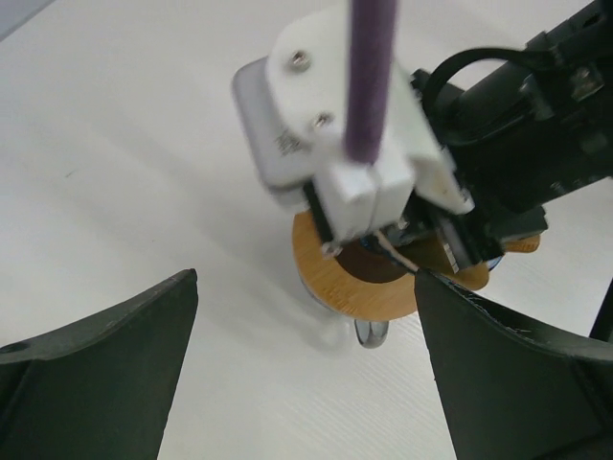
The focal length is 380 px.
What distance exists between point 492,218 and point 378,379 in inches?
9.72

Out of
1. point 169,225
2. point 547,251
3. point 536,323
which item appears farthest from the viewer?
point 547,251

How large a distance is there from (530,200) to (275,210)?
0.26 meters

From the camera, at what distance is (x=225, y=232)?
369mm

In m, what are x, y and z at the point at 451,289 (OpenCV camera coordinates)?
(0.044, 0.018, 0.116)

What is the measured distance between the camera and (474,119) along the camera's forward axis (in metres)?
0.15

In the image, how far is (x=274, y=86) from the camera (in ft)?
0.33

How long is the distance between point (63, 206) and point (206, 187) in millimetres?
138

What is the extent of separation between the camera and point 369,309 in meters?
0.25

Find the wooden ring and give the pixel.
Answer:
[350, 287]

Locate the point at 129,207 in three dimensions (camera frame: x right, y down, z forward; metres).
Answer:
(-0.178, -0.025, 0.368)

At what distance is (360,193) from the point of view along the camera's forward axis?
8.4 cm

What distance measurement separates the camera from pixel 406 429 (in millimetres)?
334

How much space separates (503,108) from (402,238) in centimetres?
6.0

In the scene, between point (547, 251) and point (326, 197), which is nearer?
point (326, 197)

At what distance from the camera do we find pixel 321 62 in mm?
99

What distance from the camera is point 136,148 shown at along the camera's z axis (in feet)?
1.27

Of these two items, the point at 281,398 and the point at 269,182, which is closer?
the point at 269,182
